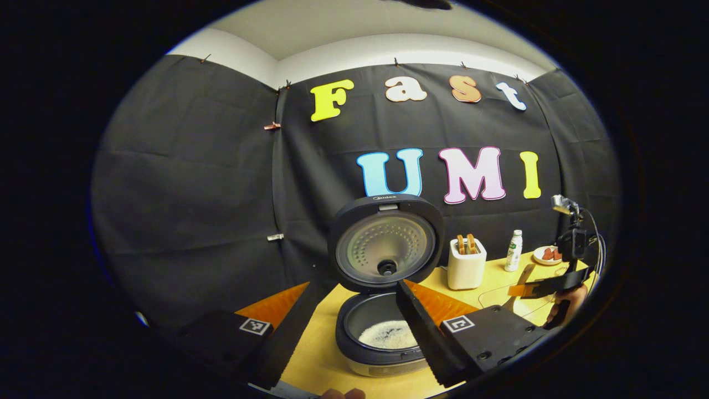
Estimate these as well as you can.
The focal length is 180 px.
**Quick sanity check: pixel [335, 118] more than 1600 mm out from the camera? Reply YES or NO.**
NO

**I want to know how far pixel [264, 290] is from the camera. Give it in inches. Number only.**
29.3

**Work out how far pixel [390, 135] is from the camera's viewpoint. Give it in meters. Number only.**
0.837

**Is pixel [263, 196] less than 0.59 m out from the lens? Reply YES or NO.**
NO

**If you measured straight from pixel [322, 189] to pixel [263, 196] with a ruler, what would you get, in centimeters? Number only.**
32.8

